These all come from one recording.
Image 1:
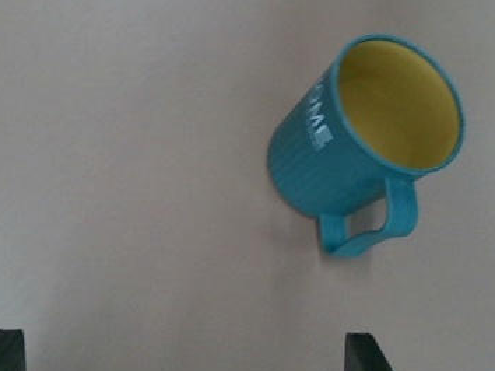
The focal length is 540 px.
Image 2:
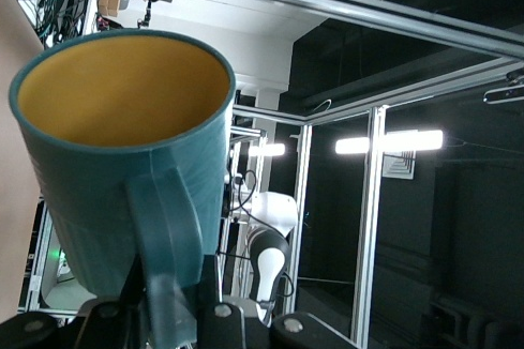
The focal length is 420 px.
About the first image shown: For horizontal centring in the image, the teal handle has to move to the left.
